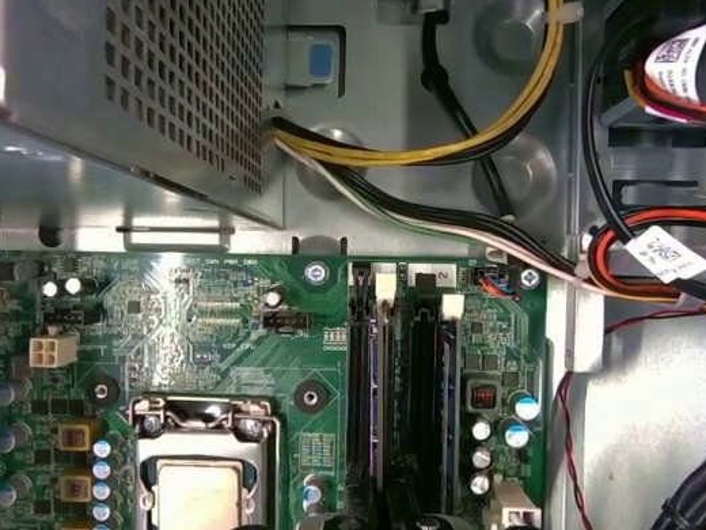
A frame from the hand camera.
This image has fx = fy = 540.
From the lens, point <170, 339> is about 188 mm away.
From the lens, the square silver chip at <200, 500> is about 181 mm away.
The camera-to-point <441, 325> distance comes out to 167 mm.
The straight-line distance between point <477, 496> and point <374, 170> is 115 mm.
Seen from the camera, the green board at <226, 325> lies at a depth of 188 mm.
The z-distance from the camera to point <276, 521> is 183 mm.
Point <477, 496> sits 174 mm from the camera.
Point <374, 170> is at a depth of 191 mm.
